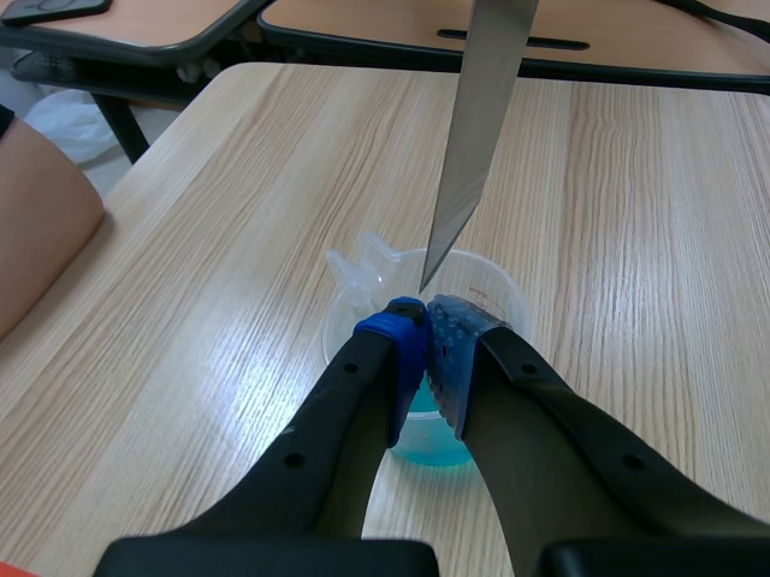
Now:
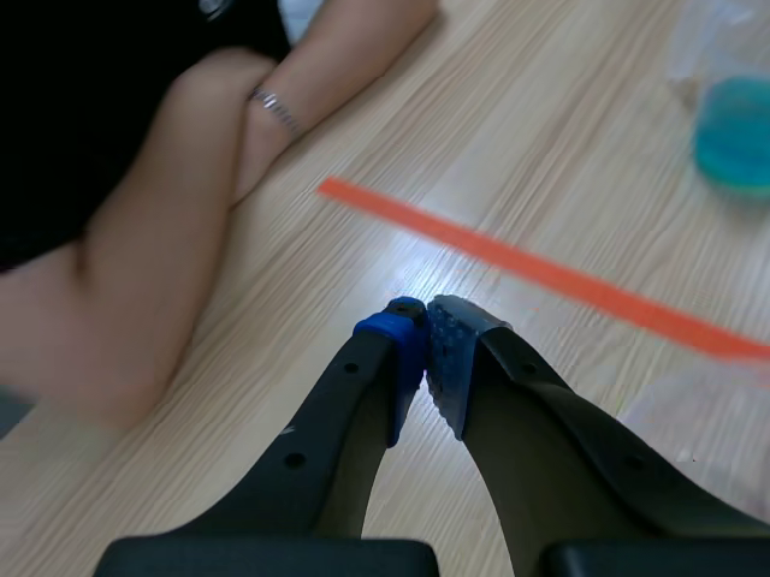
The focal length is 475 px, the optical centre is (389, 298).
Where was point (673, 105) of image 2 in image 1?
hidden
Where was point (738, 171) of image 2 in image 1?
[418, 456]
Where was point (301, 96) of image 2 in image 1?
out of view
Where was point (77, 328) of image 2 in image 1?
out of view
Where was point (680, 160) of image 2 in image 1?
hidden
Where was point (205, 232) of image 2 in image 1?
out of view
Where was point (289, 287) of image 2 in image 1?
out of view
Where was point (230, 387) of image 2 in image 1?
out of view
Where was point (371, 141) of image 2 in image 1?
out of view
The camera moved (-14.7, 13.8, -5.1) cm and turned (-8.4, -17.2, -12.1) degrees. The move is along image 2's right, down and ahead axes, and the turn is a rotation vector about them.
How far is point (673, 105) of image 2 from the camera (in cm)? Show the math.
Same point in image 1: hidden, so can't triangulate
Depth ≈ 36.1 cm
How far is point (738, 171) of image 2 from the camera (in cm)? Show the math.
Same point in image 1: (418, 456)
Lens distortion: small
With the camera's turn undone = (418, 456) rotated by (8.4, 17.2, 12.1) degrees = (535, 406)
Shift in y = 406 - 171 = 235 px
Pixels from centre = 406 - 298 = 108 px
Depth = (focal length · move down - pixels from centre · move ahead) / shift = (475 · 13.8 - 108 · (-5.1)) / 235 = (6555 - (-550.8)) / 235 = 7105.8 / 235 = 30.2 cm
